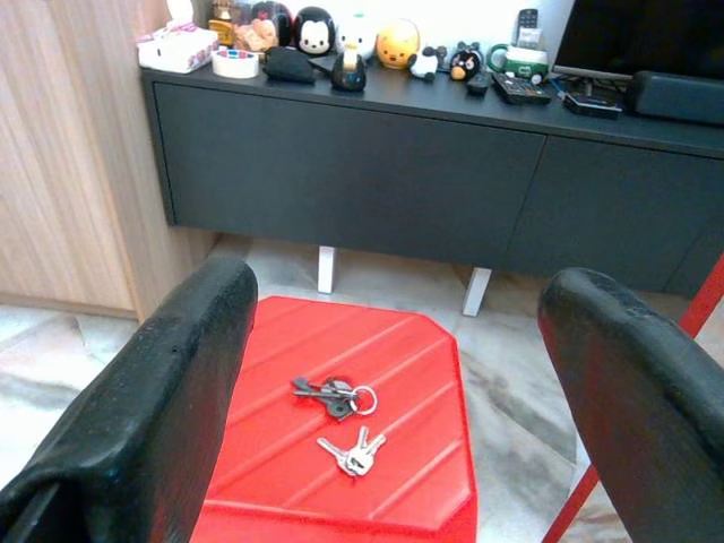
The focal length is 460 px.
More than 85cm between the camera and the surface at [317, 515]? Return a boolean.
False

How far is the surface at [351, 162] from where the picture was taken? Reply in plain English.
From the viewpoint of this photo, the surface at [351, 162] is 95.4cm away.

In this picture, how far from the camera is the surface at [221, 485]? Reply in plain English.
The depth of the surface at [221, 485] is 37.4cm.

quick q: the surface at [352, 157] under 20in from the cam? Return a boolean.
False

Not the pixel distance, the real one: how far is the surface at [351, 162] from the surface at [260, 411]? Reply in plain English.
The surface at [260, 411] lies at a distance from the surface at [351, 162] of about 63.2cm.

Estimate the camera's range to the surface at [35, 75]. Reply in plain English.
The surface at [35, 75] sits 73.0cm from the camera.

